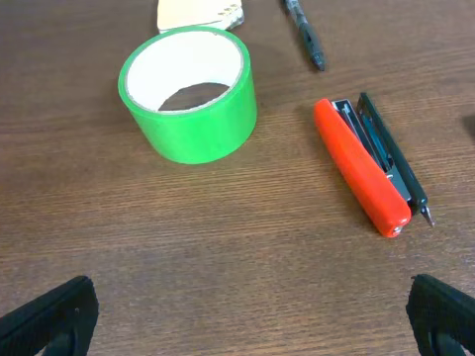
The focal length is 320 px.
(1) What does the green tape roll measure across?
A) 1.9 cm
B) 3.9 cm
C) 8.0 cm
Solution: C
(2) What distance separates the pen at (310, 39) from the camera?
A) 28.0 cm
B) 15.8 cm
Solution: A
